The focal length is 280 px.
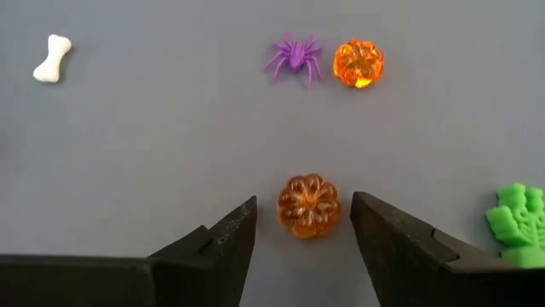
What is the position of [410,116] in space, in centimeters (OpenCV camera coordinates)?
(6.2, -1.8, 12.5)

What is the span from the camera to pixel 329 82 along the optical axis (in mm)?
131

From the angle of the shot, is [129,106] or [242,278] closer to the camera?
[242,278]

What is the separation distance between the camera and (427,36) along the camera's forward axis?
0.473 feet

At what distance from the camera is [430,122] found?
0.409 ft

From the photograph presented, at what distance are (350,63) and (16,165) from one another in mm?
149

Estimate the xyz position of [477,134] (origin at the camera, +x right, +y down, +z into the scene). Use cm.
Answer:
(9.1, -1.0, 12.3)

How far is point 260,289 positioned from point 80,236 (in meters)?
0.070

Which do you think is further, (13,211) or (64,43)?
(64,43)

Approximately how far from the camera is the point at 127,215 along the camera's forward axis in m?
0.106

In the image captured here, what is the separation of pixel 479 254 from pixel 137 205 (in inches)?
4.32

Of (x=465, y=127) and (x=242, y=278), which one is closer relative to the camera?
(x=242, y=278)

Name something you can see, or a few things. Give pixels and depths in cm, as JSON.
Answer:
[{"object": "orange pumpkin", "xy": [310, 205], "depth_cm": 10.3}, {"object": "purple spider", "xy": [293, 56], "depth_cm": 13.2}, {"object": "white bone", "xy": [49, 59], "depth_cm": 12.8}, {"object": "table", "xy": [153, 146], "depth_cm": 11.7}]

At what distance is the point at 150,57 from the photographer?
0.134 meters

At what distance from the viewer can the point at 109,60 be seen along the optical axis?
13.3 centimetres

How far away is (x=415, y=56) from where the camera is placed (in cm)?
13.9

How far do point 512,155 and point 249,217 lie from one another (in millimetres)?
119

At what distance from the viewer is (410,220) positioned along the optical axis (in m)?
0.079
